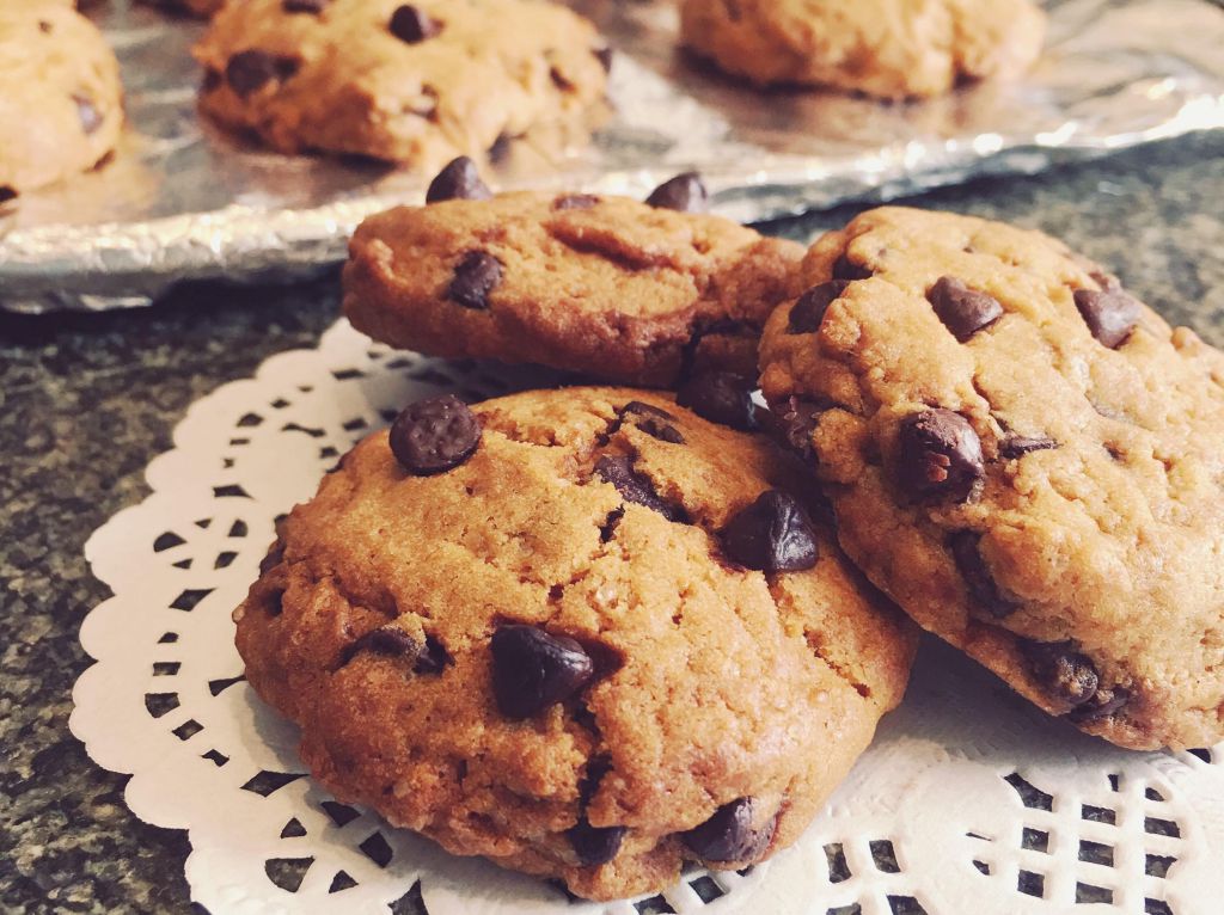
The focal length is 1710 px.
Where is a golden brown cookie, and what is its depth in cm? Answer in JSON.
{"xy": [573, 638], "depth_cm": 16.7}
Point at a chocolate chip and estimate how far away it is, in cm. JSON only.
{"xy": [536, 669], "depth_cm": 16.1}
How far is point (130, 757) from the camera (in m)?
0.175
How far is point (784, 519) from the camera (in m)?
0.176
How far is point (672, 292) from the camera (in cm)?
20.9
